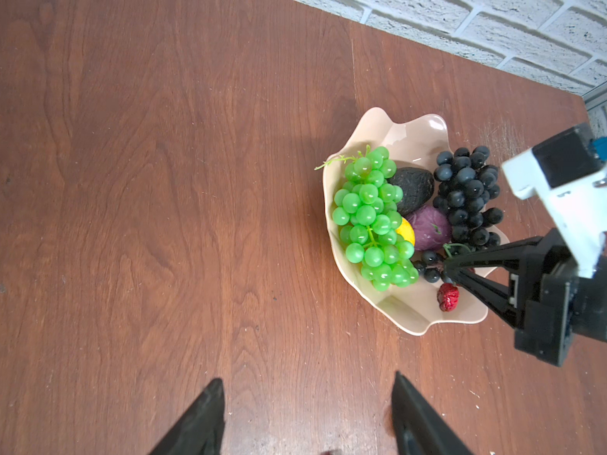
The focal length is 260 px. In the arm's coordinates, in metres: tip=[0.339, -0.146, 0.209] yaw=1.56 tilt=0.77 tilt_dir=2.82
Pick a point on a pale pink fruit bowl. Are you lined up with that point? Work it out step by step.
Pale pink fruit bowl: pixel (415, 140)
Going straight down, the gripper lands at: (253, 339)
Offset right in the picture ≈ 0.188 m
Offset up in the picture ≈ 0.226 m
Picture right, in the arm's axes = (cos(yaw), sin(yaw)) = (cos(1.56), sin(1.56)) = (0.011, 1.000)
Picture up, in the arm's axes = (-sin(yaw), cos(yaw)) = (-1.000, 0.011)
Move = offset right × picture right + offset up × picture up = 0.188 × (0.011, 1.000) + 0.226 × (-1.000, 0.011) = (-0.224, 0.190) m
Target = tip + move = (0.339, -0.146) + (-0.224, 0.190) = (0.115, 0.044) m
Distance to move = √((-0.224)² + 0.190²) = 0.294 m
Lined up (within 0.02 m)? 0.294 ≥ 0.02, so no
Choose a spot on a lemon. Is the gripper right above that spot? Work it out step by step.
Lemon: pixel (405, 230)
Going straight down, the gripper lands at: (253, 339)
Offset right in the picture ≈ 0.153 m
Offset up in the picture ≈ 0.107 m
Picture right, in the arm's axes = (cos(yaw), sin(yaw)) = (cos(1.56), sin(1.56)) = (0.011, 1.000)
Picture up, in the arm's axes = (-sin(yaw), cos(yaw)) = (-1.000, 0.011)
Move = offset right × picture right + offset up × picture up = 0.153 × (0.011, 1.000) + 0.107 × (-1.000, 0.011) = (-0.105, 0.154) m
Target = tip + move = (0.339, -0.146) + (-0.105, 0.154) = (0.234, 0.008) m
Distance to move = √((-0.105)² + 0.154²) = 0.186 m
Lined up (within 0.02 m)? 0.186 ≥ 0.02, so no
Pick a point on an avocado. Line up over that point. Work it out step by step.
Avocado: pixel (415, 179)
Going straight down, the gripper lands at: (253, 339)
Offset right in the picture ≈ 0.170 m
Offset up in the picture ≈ 0.166 m
Picture right, in the arm's axes = (cos(yaw), sin(yaw)) = (cos(1.56), sin(1.56)) = (0.011, 1.000)
Picture up, in the arm's axes = (-sin(yaw), cos(yaw)) = (-1.000, 0.011)
Move = offset right × picture right + offset up × picture up = 0.170 × (0.011, 1.000) + 0.166 × (-1.000, 0.011) = (-0.164, 0.172) m
Target = tip + move = (0.339, -0.146) + (-0.164, 0.172) = (0.175, 0.026) m
Distance to move = √((-0.164)² + 0.172²) = 0.238 m
Lined up already (within 0.02 m)? 0.238 ≥ 0.02, so no
